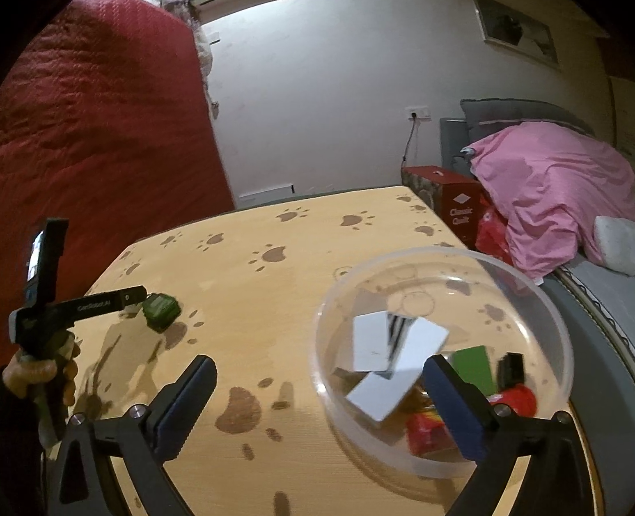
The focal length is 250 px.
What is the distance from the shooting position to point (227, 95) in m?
1.401

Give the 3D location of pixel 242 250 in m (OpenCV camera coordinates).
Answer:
(-0.122, -0.013, 0.402)

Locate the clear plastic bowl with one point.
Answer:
(554,323)

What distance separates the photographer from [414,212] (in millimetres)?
419

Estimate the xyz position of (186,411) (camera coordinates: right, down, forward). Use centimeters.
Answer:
(-4.8, 5.3, 7.0)

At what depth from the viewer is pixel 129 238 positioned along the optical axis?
0.647 meters

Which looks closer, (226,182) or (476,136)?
(476,136)

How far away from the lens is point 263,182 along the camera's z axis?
5.675 ft

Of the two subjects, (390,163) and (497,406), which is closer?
(497,406)

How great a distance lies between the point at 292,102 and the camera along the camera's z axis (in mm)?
1452

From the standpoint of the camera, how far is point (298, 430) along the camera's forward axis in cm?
15.2

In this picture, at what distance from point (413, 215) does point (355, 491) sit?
1.313 ft

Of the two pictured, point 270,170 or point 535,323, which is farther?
point 270,170

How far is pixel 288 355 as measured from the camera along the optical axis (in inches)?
8.43

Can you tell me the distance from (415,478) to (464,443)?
0.303 feet

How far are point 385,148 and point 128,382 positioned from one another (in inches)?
70.34

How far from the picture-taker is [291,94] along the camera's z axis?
1422mm

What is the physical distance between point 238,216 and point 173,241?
0.167m
